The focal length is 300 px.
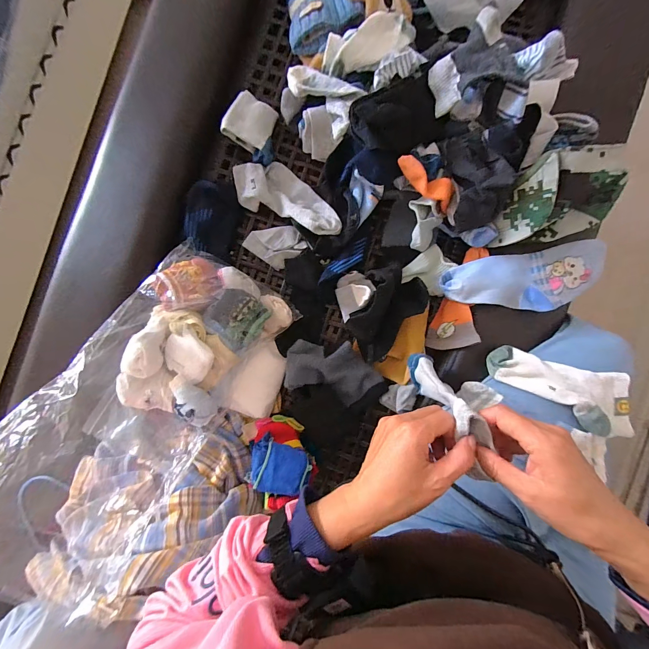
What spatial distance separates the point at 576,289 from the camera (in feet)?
1.394

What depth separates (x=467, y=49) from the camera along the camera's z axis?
14.55 inches

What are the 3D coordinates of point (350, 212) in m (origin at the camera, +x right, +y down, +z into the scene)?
(0.041, -0.177, 0.479)

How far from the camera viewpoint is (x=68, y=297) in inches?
18.17

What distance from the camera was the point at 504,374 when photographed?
396 millimetres

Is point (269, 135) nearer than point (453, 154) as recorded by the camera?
No

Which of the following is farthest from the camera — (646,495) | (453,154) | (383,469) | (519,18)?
(646,495)

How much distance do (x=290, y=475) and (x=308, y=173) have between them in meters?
0.494

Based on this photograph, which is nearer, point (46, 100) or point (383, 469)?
point (383, 469)

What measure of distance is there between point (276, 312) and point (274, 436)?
188mm

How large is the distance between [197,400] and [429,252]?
1.349 feet

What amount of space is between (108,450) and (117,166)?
44.2cm

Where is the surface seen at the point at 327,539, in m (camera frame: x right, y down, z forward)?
(0.003, 0.173, 0.243)

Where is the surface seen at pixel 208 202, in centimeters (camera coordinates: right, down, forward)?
(-19.3, -20.3, 50.3)

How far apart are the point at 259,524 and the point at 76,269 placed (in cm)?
45.4

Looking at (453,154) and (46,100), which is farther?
(46,100)

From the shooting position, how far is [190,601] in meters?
0.245

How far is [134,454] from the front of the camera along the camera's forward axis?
0.471 meters

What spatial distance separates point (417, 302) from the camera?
0.437 meters

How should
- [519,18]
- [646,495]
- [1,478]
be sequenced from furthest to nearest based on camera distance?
[646,495] > [519,18] > [1,478]

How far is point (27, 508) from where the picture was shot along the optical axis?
1.555 feet

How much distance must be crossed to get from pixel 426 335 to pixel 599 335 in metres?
0.220

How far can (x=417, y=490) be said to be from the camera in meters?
0.237
